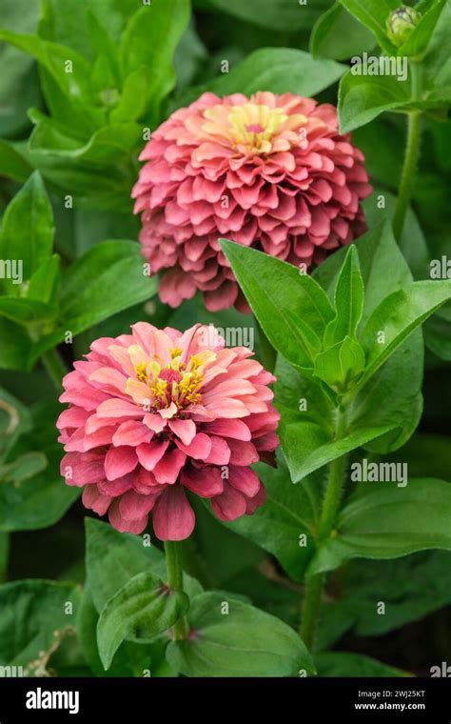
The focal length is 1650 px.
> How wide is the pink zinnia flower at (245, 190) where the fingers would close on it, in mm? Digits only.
81
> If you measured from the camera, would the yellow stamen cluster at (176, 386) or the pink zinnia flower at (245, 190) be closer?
yellow stamen cluster
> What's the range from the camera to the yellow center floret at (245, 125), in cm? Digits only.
58.9
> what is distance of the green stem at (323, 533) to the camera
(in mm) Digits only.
577
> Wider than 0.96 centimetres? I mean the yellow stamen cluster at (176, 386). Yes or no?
Yes
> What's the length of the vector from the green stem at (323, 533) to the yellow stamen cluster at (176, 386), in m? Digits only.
0.109
